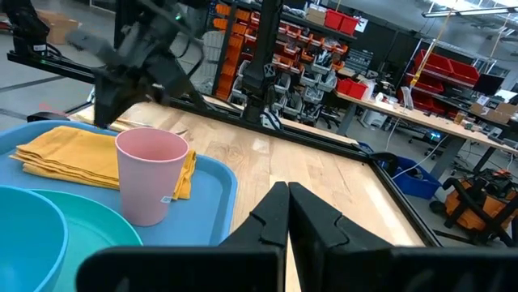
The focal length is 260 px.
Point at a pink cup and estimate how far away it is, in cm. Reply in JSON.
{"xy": [151, 148], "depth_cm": 34.0}
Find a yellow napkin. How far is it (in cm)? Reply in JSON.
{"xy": [70, 155], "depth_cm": 38.8}
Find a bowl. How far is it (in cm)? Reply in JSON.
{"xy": [33, 223], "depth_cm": 21.7}
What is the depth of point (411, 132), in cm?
390.3
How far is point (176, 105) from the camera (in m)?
0.706
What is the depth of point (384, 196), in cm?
60.5
